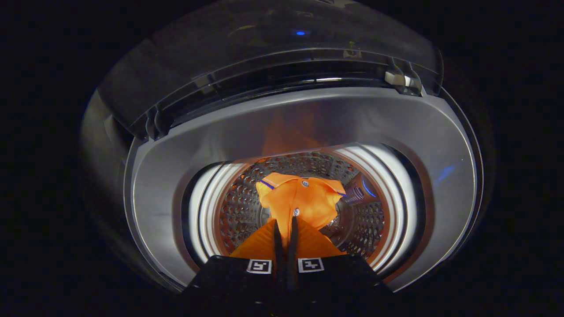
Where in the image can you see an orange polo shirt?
[304,200]

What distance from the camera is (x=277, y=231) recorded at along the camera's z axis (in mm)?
117

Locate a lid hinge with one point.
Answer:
(403, 79)

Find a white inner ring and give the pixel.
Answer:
(205,207)
